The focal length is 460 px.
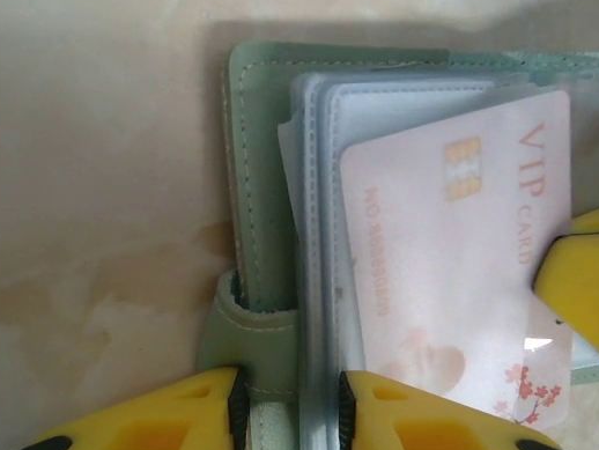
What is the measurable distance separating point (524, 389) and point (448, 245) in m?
0.048

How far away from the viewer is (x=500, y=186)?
9.4cm

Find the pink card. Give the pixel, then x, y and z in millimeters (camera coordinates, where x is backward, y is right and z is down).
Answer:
(448,258), at (-93, 30, 7)

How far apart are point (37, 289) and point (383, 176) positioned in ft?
0.200

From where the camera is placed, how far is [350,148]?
3.12 inches

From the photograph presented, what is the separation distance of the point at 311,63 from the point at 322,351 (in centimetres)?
5.6

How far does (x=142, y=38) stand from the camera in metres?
0.073

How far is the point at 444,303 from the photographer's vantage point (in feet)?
0.315

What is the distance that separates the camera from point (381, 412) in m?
0.071

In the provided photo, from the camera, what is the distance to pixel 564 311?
0.332 feet

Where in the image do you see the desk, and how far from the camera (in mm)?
(67, 176), 70 mm

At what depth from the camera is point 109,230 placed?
0.075 metres

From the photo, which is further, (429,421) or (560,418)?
(560,418)

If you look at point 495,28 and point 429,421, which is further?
point 495,28

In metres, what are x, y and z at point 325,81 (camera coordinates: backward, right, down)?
(-0.078, 0.004, -0.024)

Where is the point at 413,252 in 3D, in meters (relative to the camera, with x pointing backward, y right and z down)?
(-0.090, 0.022, 0.005)

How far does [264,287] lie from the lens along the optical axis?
0.088m

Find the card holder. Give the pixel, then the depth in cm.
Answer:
(257, 176), 8.4 cm

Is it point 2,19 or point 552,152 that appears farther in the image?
point 552,152

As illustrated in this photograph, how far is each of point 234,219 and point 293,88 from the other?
2.6 cm
